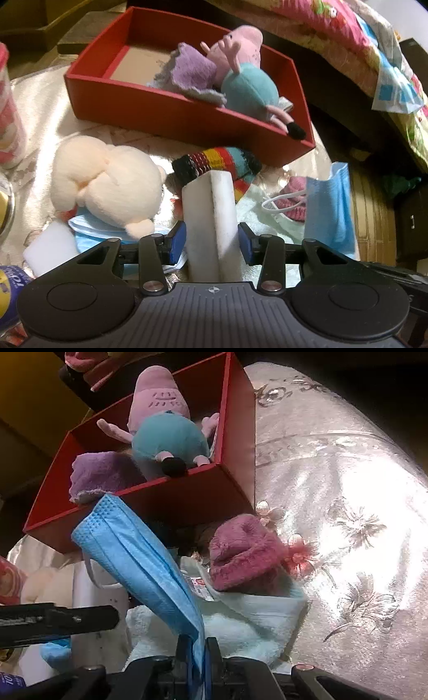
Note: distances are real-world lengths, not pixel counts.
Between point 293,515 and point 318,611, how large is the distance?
0.084m

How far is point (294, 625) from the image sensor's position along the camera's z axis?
0.196m

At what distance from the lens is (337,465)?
25.4 cm

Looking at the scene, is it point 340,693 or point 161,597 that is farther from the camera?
point 161,597

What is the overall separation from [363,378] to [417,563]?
0.411 metres

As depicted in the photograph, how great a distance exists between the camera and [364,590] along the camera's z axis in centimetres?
19.5

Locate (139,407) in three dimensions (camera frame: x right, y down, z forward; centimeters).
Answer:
(-7.9, -13.2, 31.4)

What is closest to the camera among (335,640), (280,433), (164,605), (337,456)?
(164,605)

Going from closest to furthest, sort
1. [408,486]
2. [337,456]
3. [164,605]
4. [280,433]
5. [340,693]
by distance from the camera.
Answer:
[340,693] → [164,605] → [408,486] → [337,456] → [280,433]

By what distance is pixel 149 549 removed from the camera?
138mm

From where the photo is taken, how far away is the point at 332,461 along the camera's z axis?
0.259 meters

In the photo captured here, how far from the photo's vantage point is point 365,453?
246 millimetres

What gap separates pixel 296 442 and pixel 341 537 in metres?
0.113

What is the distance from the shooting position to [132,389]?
530 millimetres

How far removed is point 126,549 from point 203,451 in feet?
0.566

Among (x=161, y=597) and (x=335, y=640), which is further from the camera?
(x=335, y=640)

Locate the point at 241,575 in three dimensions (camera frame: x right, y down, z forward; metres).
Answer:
(0.018, 0.031, 0.194)

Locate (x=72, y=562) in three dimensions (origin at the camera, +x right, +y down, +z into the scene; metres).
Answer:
(-0.184, 0.044, 0.369)

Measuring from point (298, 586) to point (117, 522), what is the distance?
0.455 feet

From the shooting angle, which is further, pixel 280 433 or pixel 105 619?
pixel 280 433

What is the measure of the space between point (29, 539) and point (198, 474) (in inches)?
15.02

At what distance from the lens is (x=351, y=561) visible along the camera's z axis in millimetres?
209

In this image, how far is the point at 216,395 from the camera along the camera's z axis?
35.7cm
